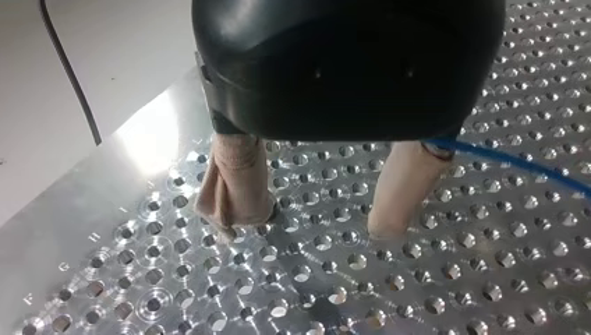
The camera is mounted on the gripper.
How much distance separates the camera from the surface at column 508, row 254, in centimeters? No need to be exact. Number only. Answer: 21
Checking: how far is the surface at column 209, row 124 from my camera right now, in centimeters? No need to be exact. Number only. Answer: 27
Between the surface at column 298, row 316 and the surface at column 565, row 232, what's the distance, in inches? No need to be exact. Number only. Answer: 6
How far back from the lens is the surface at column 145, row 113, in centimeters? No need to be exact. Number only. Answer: 28
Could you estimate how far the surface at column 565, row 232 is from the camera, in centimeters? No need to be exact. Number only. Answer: 22
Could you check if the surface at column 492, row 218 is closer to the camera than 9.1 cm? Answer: nope
